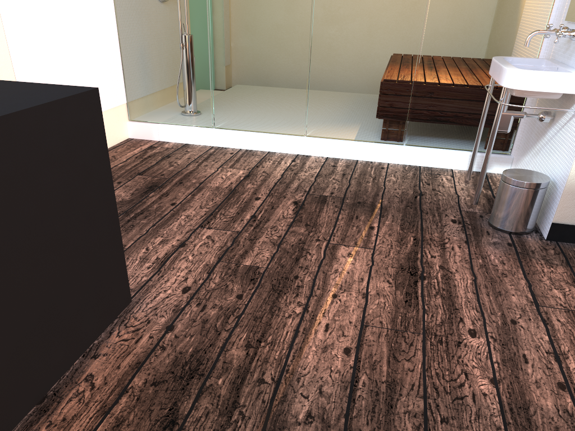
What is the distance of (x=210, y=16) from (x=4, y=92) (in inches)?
88.2

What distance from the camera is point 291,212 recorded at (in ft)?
8.60

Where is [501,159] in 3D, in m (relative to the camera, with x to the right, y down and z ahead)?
(1.40, -0.50, 3.27)

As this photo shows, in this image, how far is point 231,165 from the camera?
3281mm

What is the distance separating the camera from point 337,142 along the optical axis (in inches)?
136

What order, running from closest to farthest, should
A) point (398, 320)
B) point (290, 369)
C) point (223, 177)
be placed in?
point (290, 369), point (398, 320), point (223, 177)

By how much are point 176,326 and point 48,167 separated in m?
0.70

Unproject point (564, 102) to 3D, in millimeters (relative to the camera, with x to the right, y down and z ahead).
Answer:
(1372, -656, 2463)

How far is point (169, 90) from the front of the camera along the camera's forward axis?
11.7 ft

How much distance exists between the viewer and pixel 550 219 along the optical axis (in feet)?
7.89

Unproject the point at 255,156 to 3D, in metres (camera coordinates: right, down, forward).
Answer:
(-0.22, -0.55, 3.48)

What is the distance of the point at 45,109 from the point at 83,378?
2.55 ft

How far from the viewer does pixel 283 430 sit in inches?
52.9

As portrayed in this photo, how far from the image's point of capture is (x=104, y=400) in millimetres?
1408

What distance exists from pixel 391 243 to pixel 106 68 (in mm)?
2341

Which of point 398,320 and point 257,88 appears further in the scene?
point 257,88

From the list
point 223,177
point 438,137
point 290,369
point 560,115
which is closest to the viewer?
point 290,369

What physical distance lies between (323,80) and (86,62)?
5.03 feet

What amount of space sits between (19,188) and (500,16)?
282 cm

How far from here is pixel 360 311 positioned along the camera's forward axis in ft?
6.01

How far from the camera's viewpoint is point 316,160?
3.44 meters

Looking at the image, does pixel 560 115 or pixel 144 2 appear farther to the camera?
pixel 144 2

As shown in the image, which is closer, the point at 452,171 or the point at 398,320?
the point at 398,320
